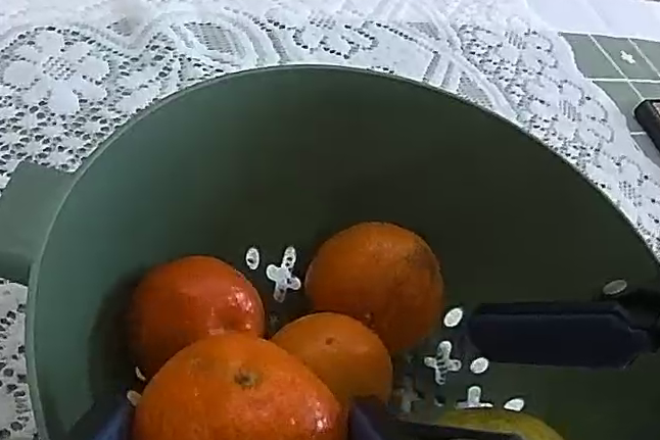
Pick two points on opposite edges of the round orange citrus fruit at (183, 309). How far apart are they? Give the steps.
Real size: about 4.0 cm
Edges: (126, 331), (252, 284)
Size in the image = sqrt((252 - 126)^2 + (331 - 284)^2) = 134 px
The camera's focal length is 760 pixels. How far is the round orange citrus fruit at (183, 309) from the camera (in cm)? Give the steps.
Depth = focal length * real size / size in the image = 760 * 4.0 / 134 = 22.7 cm
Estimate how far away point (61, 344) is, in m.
0.177
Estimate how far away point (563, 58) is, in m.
0.459
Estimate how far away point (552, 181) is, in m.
0.246
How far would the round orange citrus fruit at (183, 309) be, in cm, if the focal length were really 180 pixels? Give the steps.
Depth = focal length * real size / size in the image = 180 * 4.0 / 134 = 5.4 cm
